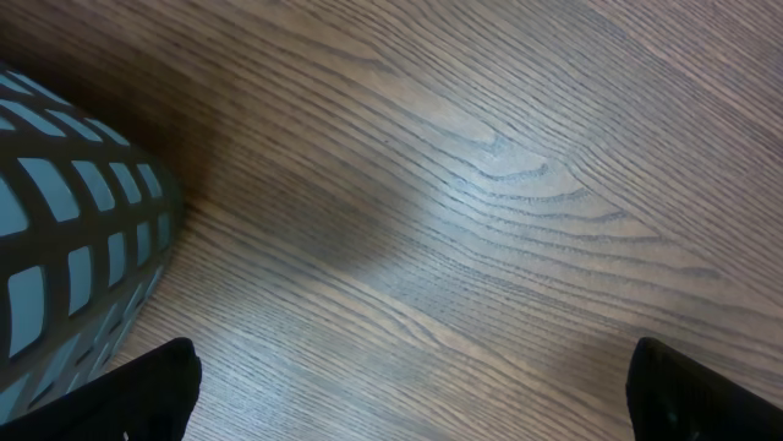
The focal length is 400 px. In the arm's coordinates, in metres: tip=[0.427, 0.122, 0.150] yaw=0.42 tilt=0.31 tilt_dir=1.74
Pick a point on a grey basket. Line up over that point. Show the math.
Grey basket: pixel (91, 196)
Going straight down, the gripper lands at: (372, 236)
Gap right in the picture ≈ -0.096 m
Gap up in the picture ≈ 0.035 m
Picture right, in the arm's axes = (cos(yaw), sin(yaw)) = (cos(0.42), sin(0.42)) = (0.913, 0.408)
Picture up, in the arm's axes = (-sin(yaw), cos(yaw)) = (-0.408, 0.913)
Move = gap right · picture right + gap up · picture up = -0.096 · (0.913, 0.408) + 0.035 · (-0.408, 0.913) = (-0.102, -0.007) m
Target = tip + move = (0.427, 0.122) + (-0.102, -0.007) = (0.325, 0.115) m
Length of the move = √((-0.102)² + (-0.007)²) = 0.102 m
Lined up before the move (within 0.02 m)? 0.102 ≥ 0.02, so no
